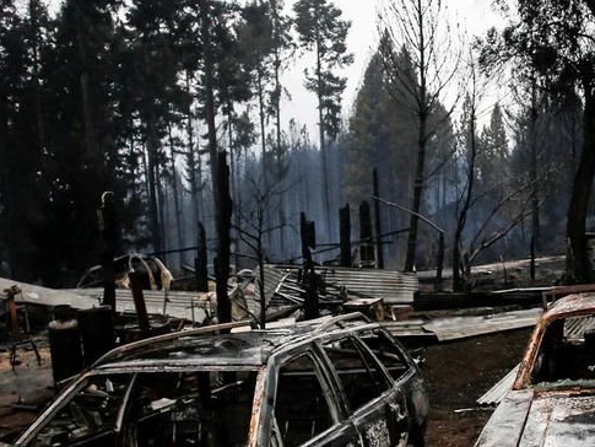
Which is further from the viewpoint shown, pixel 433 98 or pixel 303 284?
pixel 433 98

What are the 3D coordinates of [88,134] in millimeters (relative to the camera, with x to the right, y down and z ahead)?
(-7832, -3268, 31171)

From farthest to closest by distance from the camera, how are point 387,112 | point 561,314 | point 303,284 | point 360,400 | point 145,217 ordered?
point 387,112 > point 145,217 > point 303,284 > point 360,400 > point 561,314

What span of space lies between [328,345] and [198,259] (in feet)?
43.3

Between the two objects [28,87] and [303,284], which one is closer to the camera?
[303,284]

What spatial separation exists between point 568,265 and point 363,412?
13.6 meters

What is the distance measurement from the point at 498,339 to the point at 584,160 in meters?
7.02

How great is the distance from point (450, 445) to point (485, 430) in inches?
142

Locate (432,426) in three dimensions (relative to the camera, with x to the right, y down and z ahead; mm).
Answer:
(1445, 2182, 7824)

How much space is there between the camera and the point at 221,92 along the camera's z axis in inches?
1609

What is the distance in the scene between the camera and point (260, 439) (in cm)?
395

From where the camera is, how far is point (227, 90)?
138 ft

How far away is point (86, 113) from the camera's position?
30.9 meters

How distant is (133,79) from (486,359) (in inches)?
1097

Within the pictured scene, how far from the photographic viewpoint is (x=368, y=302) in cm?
1173

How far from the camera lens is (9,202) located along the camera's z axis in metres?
36.1

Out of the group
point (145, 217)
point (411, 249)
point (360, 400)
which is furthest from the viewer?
point (145, 217)

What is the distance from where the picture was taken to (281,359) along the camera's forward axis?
4473 millimetres

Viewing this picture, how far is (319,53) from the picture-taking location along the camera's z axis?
55.9 m

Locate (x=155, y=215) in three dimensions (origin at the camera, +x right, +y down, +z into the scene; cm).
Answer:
(-644, -24, 3667)

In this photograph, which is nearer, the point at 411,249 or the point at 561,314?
the point at 561,314

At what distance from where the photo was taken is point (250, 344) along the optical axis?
470cm

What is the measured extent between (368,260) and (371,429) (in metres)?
16.1
